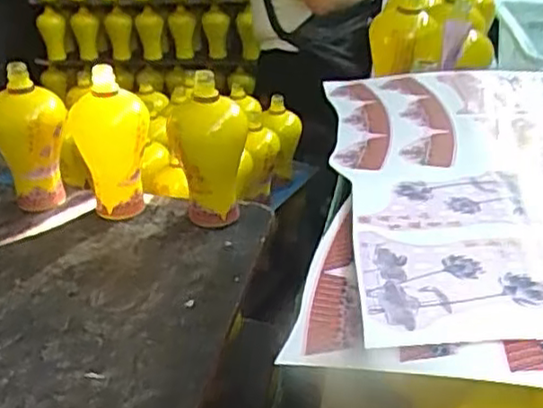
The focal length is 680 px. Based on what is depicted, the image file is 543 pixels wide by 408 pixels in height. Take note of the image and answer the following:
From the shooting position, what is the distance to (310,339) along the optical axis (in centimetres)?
32.8

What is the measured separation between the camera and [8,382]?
2.182ft

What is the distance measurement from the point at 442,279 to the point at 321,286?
6.4 centimetres

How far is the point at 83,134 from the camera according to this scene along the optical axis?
0.875 m

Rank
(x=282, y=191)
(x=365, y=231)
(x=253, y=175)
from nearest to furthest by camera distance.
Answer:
(x=365, y=231) → (x=253, y=175) → (x=282, y=191)

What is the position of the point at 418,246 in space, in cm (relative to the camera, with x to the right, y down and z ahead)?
(7.9, 2.3, 36.8)

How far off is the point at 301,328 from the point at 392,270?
0.182 ft

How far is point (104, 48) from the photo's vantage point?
1.815 m

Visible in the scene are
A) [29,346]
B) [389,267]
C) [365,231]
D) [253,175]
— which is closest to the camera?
[389,267]

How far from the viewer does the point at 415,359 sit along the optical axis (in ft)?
0.981

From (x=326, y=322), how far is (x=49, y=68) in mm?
1730

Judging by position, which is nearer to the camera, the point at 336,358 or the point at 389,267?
the point at 336,358

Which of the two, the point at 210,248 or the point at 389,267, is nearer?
the point at 389,267

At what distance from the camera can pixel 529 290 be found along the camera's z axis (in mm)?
324

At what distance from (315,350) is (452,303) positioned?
68mm

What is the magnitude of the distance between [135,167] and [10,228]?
18.1cm

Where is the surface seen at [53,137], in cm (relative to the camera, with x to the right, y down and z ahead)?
(-28.4, -8.6, 87.7)

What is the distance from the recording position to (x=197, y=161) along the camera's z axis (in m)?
0.839

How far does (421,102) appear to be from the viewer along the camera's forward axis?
55.9 cm

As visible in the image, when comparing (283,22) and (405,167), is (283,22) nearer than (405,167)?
No

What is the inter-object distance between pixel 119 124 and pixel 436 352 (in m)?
0.625

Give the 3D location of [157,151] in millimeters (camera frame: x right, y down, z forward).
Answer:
(-204, -94, 1215)

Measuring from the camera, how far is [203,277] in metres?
0.810
